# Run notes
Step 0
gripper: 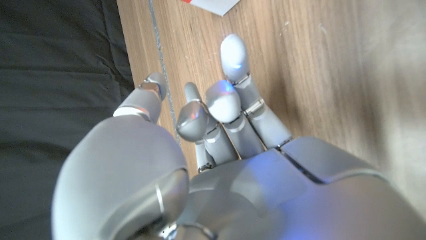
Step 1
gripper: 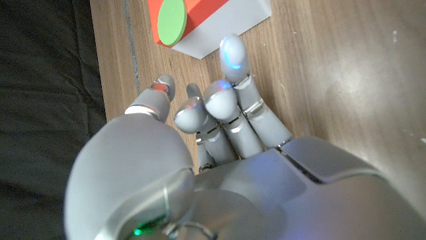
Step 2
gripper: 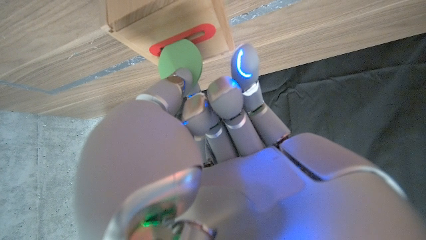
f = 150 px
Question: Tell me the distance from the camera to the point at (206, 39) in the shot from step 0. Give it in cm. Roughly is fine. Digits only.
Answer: 24

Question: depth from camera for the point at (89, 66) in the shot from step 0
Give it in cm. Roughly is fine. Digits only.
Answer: 50

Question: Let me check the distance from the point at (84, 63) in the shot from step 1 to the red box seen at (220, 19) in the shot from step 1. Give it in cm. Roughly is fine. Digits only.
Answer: 59

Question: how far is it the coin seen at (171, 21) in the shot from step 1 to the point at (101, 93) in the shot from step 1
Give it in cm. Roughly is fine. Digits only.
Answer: 54

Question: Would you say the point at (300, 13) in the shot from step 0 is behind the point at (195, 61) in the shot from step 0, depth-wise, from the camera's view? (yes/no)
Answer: no

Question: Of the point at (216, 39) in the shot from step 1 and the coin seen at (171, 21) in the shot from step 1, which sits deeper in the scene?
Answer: point at (216, 39) in the shot from step 1

